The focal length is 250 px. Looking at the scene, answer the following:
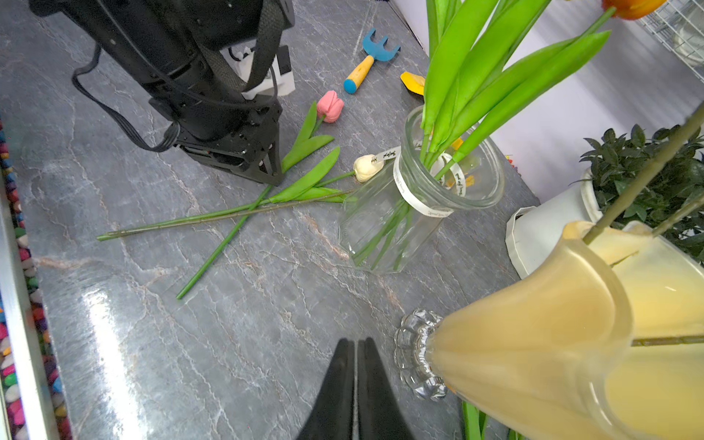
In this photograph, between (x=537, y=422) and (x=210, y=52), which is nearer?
(x=537, y=422)

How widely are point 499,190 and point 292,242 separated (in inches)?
8.95

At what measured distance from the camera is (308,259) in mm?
304

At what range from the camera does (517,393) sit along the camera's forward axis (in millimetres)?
141

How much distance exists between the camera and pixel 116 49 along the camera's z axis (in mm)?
136

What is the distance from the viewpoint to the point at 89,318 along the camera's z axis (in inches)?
8.58

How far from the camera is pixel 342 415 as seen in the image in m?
0.061

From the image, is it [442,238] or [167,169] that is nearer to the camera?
[167,169]

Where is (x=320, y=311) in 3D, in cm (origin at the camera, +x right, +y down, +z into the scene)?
(-3.8, 10.5, 28.5)

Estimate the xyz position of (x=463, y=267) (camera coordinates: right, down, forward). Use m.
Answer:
(0.169, 0.077, 0.380)

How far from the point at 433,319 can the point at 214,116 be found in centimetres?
31.4

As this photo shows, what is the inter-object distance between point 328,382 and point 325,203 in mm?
281

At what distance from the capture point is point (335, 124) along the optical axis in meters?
0.412

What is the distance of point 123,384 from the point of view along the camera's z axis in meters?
0.209

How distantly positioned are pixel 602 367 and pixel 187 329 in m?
0.298

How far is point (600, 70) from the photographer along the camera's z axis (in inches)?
15.60

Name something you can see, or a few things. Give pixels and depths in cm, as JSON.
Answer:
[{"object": "white tulip", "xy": [367, 167], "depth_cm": 35.5}, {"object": "pink tulip", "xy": [331, 106], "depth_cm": 38.9}]

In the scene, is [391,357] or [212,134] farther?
[391,357]
